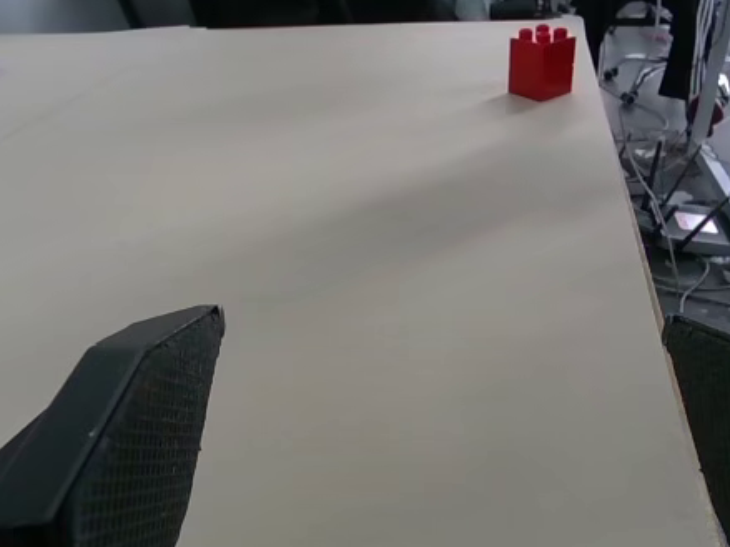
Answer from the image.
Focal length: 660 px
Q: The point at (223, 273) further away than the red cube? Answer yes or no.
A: No
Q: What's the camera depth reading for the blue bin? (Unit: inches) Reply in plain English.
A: I can't spot any blue bin.
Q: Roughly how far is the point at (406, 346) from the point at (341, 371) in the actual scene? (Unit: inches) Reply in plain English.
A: Best guess: 1.0 inches.
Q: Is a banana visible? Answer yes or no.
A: No
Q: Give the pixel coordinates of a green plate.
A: No green plate in view, so I can't say.
